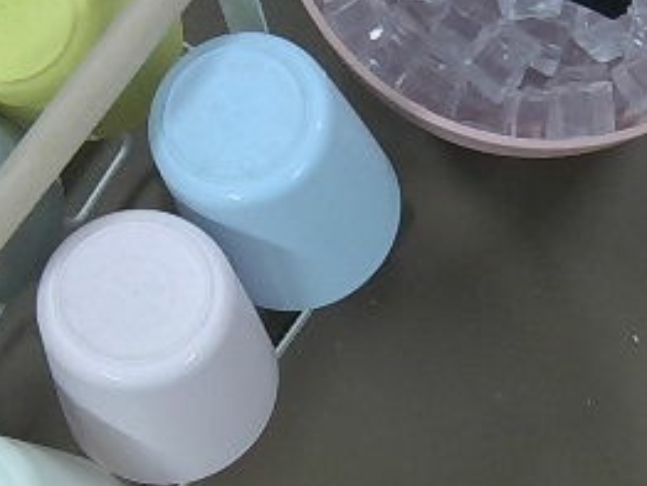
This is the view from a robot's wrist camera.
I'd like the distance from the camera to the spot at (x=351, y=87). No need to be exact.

0.52 m.

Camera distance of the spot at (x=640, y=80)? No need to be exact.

0.45 m.

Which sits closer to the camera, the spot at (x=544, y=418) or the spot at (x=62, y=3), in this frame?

The spot at (x=62, y=3).

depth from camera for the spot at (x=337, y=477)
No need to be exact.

0.48 m.

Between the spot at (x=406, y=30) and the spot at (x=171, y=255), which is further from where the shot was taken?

The spot at (x=406, y=30).

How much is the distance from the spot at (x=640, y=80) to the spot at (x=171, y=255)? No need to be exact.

0.21 m.

